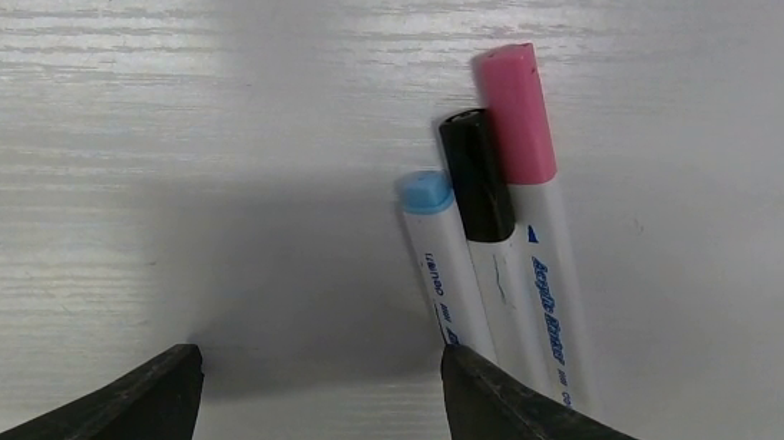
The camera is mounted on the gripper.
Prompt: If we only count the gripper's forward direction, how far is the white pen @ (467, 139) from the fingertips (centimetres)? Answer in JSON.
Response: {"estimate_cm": 2.6}

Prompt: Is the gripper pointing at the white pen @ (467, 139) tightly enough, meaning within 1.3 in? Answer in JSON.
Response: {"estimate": false}

